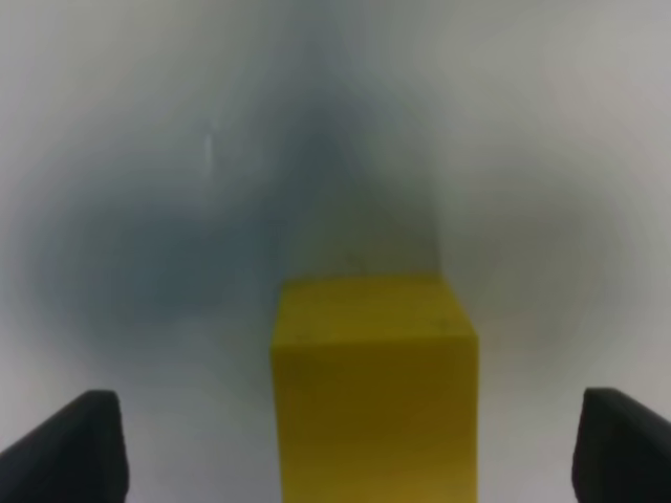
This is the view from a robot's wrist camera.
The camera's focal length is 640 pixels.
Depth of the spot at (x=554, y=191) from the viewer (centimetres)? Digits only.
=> 17.1
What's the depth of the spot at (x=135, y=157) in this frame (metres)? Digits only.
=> 0.165
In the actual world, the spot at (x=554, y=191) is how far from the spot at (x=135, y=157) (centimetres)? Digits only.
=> 11.0
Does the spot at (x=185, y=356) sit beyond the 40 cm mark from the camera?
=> no
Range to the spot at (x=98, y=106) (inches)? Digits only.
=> 6.4
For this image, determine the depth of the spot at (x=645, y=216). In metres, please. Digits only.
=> 0.174
